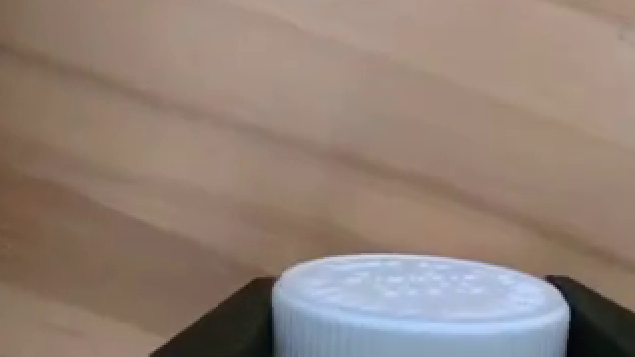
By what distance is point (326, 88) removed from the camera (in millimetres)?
119

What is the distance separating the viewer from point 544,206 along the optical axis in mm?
113

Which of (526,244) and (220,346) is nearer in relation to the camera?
(220,346)

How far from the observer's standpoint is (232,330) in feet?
0.275

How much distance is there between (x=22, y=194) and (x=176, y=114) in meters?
0.039

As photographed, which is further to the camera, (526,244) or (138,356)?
(138,356)

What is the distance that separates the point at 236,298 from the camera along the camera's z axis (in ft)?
0.315

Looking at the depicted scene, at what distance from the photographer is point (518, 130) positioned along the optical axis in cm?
11.2

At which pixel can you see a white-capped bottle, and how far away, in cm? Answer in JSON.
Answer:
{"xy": [416, 352], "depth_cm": 7.7}

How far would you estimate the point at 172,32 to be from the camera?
12.5 cm

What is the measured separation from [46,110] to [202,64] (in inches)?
1.38

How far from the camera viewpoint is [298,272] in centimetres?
10.1

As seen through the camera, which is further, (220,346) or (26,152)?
(26,152)

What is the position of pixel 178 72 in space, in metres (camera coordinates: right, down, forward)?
(-0.026, -0.020, 0.126)

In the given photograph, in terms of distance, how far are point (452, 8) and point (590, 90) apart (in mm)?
27

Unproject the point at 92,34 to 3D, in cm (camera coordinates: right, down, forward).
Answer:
(-4.3, -2.8, 12.9)

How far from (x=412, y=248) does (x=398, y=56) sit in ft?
0.115

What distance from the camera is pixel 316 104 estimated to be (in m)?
0.120
